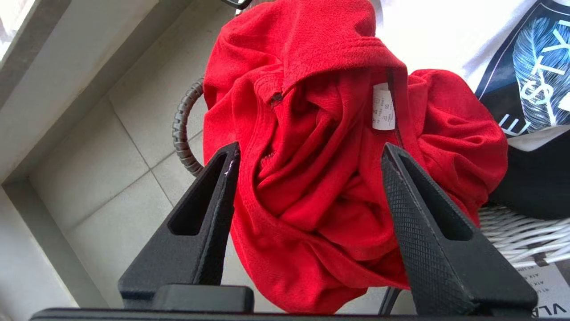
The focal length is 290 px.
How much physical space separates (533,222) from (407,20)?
21.0 cm

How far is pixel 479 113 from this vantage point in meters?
0.199

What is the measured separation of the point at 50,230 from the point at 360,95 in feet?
4.137

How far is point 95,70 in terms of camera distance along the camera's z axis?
25.75 inches

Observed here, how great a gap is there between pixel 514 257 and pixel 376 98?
0.197m

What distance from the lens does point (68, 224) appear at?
0.995m

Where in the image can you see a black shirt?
(530, 183)

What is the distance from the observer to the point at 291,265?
0.188 meters

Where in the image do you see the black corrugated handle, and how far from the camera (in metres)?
[182,129], 0.261 metres

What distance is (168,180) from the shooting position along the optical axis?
802 mm

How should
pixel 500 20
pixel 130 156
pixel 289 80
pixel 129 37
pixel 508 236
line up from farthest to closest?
pixel 130 156 → pixel 129 37 → pixel 508 236 → pixel 500 20 → pixel 289 80

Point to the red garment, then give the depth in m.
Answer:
[320, 178], 0.171 m

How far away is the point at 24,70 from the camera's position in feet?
1.744

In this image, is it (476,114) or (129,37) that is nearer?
(476,114)

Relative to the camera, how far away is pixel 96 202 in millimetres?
916

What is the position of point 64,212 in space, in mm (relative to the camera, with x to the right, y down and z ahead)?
(-747, 170, 981)

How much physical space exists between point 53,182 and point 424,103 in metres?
1.141

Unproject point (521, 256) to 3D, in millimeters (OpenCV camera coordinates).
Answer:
(197, 79, 243)

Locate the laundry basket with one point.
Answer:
(521, 232)

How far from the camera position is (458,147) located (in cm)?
18.9

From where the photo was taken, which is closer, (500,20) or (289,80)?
(289,80)
